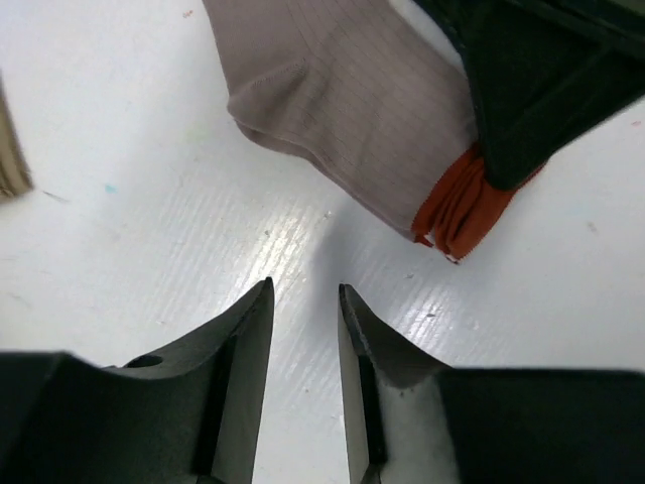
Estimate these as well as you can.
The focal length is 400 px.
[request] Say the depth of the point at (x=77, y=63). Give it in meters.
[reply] About 0.215 meters from the camera.
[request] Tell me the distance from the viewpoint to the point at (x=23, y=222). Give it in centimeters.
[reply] 22.4 centimeters.
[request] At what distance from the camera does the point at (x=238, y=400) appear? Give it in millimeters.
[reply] 85 millimeters or so.
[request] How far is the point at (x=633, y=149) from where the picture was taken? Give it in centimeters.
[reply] Estimated at 19.7 centimeters.
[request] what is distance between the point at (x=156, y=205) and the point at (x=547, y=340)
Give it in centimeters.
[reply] 22.4 centimeters or so.
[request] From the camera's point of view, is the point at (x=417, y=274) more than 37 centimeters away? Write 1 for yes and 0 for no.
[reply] 0
